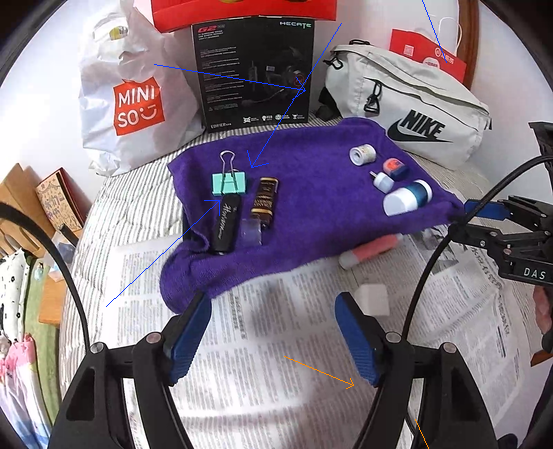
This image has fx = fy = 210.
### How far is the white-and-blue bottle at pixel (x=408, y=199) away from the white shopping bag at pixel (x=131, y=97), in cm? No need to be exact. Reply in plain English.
From the white-and-blue bottle at pixel (x=408, y=199) to the white shopping bag at pixel (x=131, y=97) it is 40 centimeters.

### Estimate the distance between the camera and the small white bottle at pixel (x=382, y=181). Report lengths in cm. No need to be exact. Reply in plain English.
In camera coordinates, the small white bottle at pixel (x=382, y=181) has a depth of 25 centimeters.

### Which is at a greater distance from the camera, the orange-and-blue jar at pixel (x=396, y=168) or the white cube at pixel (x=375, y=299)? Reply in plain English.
Between the orange-and-blue jar at pixel (x=396, y=168) and the white cube at pixel (x=375, y=299), the more distant from the lens is the orange-and-blue jar.

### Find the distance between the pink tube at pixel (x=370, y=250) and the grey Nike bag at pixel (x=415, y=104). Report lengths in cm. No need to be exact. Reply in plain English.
The distance separating the pink tube at pixel (x=370, y=250) and the grey Nike bag at pixel (x=415, y=104) is roughly 32 centimeters.

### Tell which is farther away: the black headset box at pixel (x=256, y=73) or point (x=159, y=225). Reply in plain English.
As for the black headset box at pixel (x=256, y=73) and point (x=159, y=225), the farther away is the black headset box at pixel (x=256, y=73).

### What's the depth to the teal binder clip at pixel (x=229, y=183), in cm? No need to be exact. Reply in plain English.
The camera sees the teal binder clip at pixel (x=229, y=183) at a depth of 26 centimeters.

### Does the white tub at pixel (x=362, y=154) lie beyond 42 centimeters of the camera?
No.

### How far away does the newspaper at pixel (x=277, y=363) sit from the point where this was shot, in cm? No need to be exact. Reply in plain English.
From the lens, the newspaper at pixel (x=277, y=363) is about 15 centimeters away.

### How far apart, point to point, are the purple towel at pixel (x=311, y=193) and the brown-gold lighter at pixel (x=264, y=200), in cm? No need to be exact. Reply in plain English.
Between the purple towel at pixel (x=311, y=193) and the brown-gold lighter at pixel (x=264, y=200), the distance is 6 centimeters.

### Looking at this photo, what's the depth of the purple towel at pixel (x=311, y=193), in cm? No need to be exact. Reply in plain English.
The scene depth at the purple towel at pixel (x=311, y=193) is 26 centimeters.

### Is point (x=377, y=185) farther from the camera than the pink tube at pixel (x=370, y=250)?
Yes.

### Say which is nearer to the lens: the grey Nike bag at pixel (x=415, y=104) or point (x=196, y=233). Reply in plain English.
Between the grey Nike bag at pixel (x=415, y=104) and point (x=196, y=233), the one more in the foreground is point (x=196, y=233).

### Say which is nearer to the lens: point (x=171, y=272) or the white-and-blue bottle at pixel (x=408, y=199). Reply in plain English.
Looking at point (x=171, y=272) and the white-and-blue bottle at pixel (x=408, y=199), what sits nearer the lens is point (x=171, y=272).

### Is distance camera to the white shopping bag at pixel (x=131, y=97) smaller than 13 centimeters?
No.

